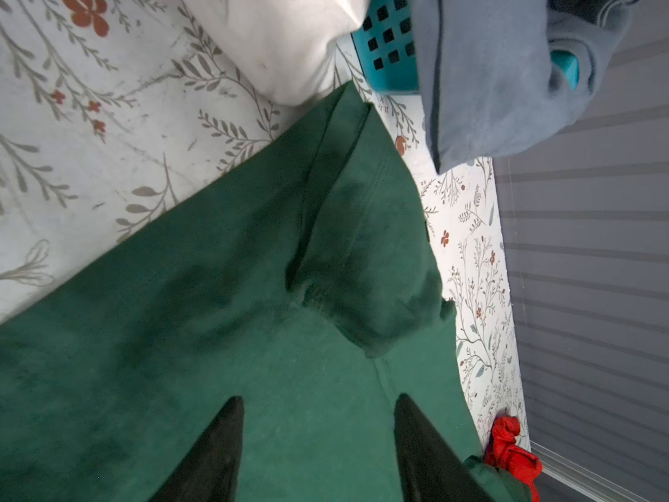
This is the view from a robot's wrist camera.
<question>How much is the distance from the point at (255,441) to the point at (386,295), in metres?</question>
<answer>About 0.11 metres.</answer>
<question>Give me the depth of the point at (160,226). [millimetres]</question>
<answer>Somewhere near 121 millimetres.</answer>
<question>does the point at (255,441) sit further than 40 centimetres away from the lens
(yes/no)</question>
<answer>no</answer>
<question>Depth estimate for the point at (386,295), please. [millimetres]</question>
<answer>137 millimetres.</answer>
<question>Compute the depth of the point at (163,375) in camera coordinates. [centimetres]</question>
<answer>It's about 12 centimetres away.</answer>
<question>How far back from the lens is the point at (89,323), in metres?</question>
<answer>Estimated at 0.11 metres.</answer>
